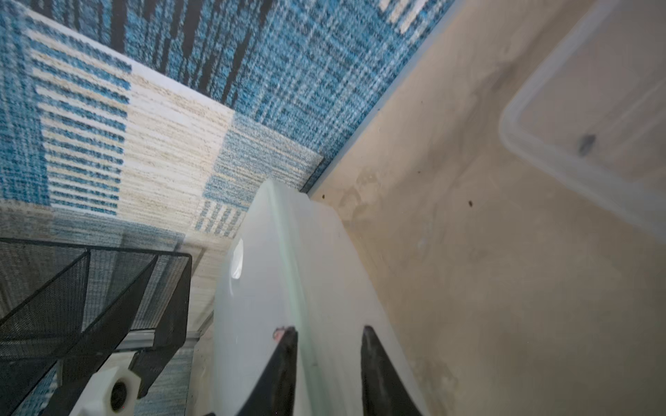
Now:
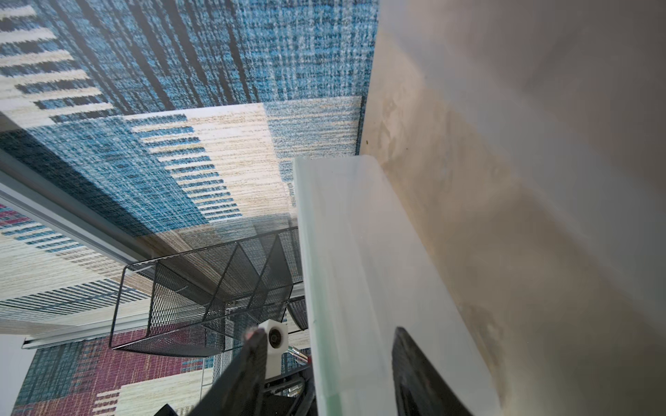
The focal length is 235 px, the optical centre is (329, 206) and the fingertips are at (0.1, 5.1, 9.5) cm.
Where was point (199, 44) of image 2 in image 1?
[208, 22]
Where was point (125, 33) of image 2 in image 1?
out of view
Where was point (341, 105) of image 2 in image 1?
[304, 155]
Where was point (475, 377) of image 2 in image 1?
out of view
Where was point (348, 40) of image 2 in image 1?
[336, 112]
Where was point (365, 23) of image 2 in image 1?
[353, 109]
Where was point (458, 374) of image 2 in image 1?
out of view
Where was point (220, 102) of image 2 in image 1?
[188, 82]
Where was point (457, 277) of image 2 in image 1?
[415, 334]
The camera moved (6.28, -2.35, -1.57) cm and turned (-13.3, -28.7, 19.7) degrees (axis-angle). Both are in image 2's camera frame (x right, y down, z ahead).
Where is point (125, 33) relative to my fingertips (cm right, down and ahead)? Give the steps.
Same point in image 1: out of view, so can't triangulate
Depth by eye ≈ 19.1 cm
Right of the camera ≈ -16.7 cm
Down from the camera ≈ -13.2 cm
Offset = (right, down, depth) - fingertips = (-16.7, -13.2, 19.1) - (0.1, 5.1, 9.5) = (-16.8, -18.3, 9.6) cm
Would the fingertips close on that exact spot? no
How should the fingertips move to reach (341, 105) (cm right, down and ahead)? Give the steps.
Same point in image 1: (304, 155)
Lens distortion: small
Without the rotation = (304, 155) rotated by (13.3, 28.7, -19.7) degrees = (398, 80)
Shift in x = 398 - 341 = 57 px
Pixels from centre = 398 - 329 = 69 px
Depth = (focal length * move right - pixels from centre * move ahead) / shift = (235 * 6.28 - 69 * (-1.57)) / 57 = (1475.8 - (-108.33)) / 57 = 1584.13 / 57 = 27.8 cm
Right of the camera ≈ 1.5 cm
Down from the camera ≈ -11.2 cm
Offset = (right, down, depth) - fingertips = (1.5, -11.2, 27.8) - (0.1, 5.1, 9.5) = (1.4, -16.3, 18.3) cm
Would the fingertips close on that exact spot? no
